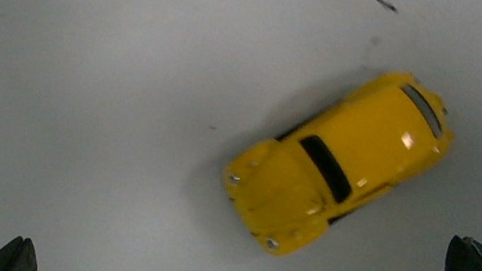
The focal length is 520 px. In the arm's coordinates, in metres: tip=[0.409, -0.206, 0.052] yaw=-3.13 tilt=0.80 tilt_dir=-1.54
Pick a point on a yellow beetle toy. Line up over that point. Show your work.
Yellow beetle toy: pixel (339, 163)
Going straight down, the gripper lands at: (208, 262)
Offset right in the picture ≈ 0.049 m
Offset up in the picture ≈ 0.036 m
Picture right, in the arm's axes = (cos(yaw), sin(yaw)) = (cos(-3.13), sin(-3.13)) = (-1.000, -0.012)
Picture up, in the arm's axes = (-sin(yaw), cos(yaw)) = (0.012, -1.000)
Move = offset right × picture right + offset up × picture up = 0.049 × (-1.000, -0.012) + 0.036 × (0.012, -1.000) = (-0.049, -0.037) m
New position = tip + move = (0.409, -0.206) + (-0.049, -0.037) = (0.360, -0.243) m
Length of the move = √((-0.049)² + (-0.037)²) = 0.061 m
Lined up already (within 0.02 m)? 0.061 ≥ 0.02, so no
